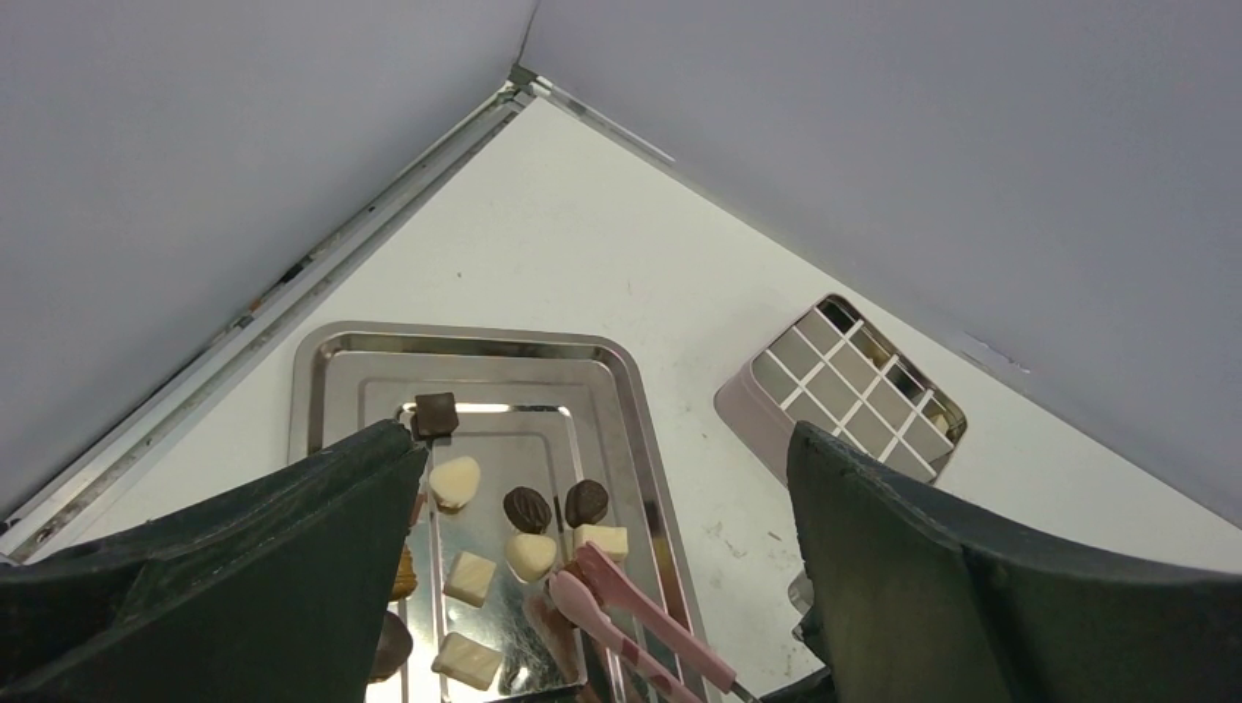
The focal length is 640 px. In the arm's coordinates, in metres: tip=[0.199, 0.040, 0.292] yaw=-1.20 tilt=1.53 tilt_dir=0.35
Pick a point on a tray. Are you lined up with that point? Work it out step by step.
Tray: at (554, 431)
Going straight down, the gripper lands at: (419, 660)
Offset right in the image ≈ 0.069 m
Offset up in the image ≈ 0.166 m
Image right, in the arm's axes = (cos(yaw), sin(yaw)) = (cos(-1.20), sin(-1.20)) = (0.362, -0.932)
Image up, in the arm's axes = (-sin(yaw), cos(yaw)) = (0.932, 0.362)
Move = offset right × image right + offset up × image up = 0.069 × (0.362, -0.932) + 0.166 × (0.932, 0.362) = (0.180, -0.004) m
Target = tip + move = (0.199, 0.040) + (0.180, -0.004) = (0.379, 0.036) m
Distance to move = √(0.180² + (-0.004)²) = 0.180 m
Lined up (within 0.02 m)? 0.180 ≥ 0.02, so no
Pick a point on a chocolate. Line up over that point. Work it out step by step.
Chocolate: at (527, 511)
Going straight down, the gripper lands at: (419, 660)
Offset right in the image ≈ 0.051 m
Offset up in the image ≈ 0.094 m
Image right, in the arm's axes = (cos(yaw), sin(yaw)) = (cos(-1.20), sin(-1.20)) = (0.362, -0.932)
Image up, in the arm's axes = (-sin(yaw), cos(yaw)) = (0.932, 0.362)
Move = offset right × image right + offset up × image up = 0.051 × (0.362, -0.932) + 0.094 × (0.932, 0.362) = (0.106, -0.014) m
Target = tip + move = (0.199, 0.040) + (0.106, -0.014) = (0.305, 0.026) m
Distance to move = √(0.106² + (-0.014)²) = 0.107 m
Lined up before moving (within 0.02 m)? 0.107 ≥ 0.02, so no
